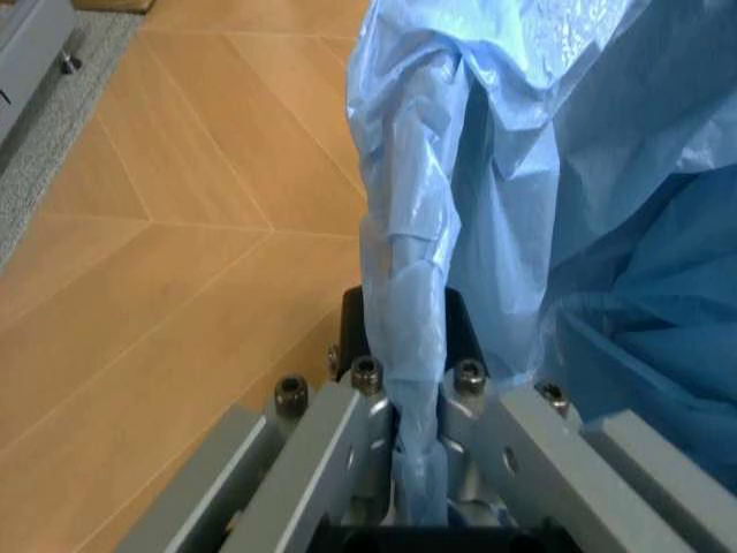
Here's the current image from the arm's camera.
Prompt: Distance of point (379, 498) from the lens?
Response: 9.7 centimeters

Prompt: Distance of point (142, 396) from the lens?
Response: 47.8 centimeters

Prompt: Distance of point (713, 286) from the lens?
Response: 15.9 centimeters

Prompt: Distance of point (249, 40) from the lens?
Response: 78.3 centimeters

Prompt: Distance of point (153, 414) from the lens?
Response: 46.9 centimeters

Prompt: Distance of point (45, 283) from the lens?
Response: 54.9 centimeters

